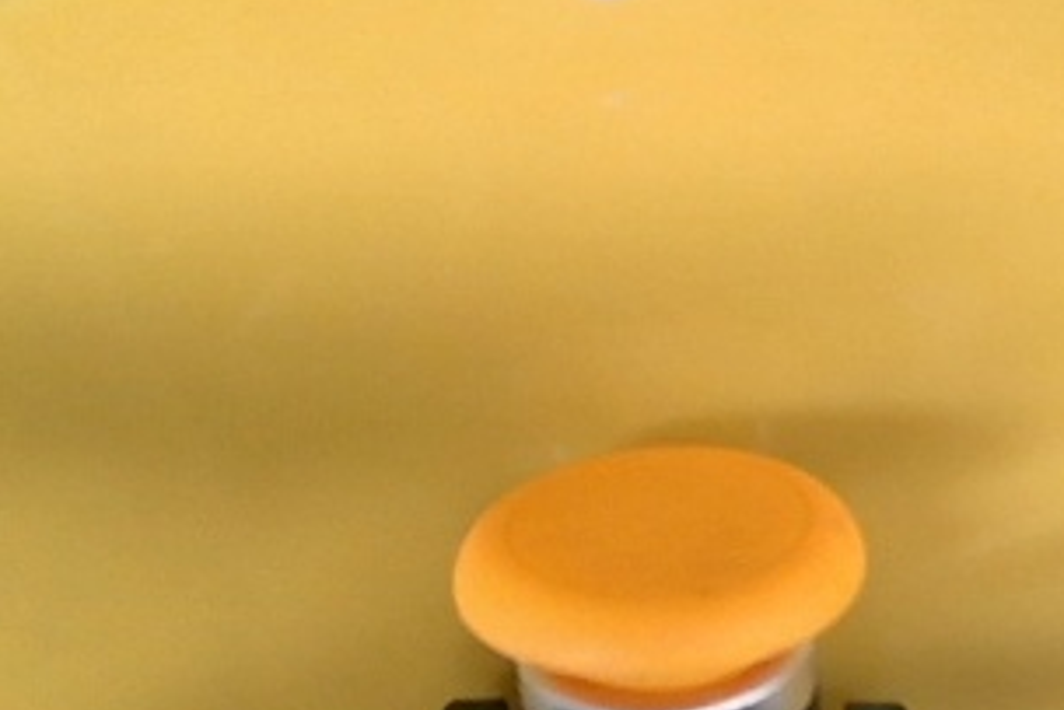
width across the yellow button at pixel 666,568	37mm
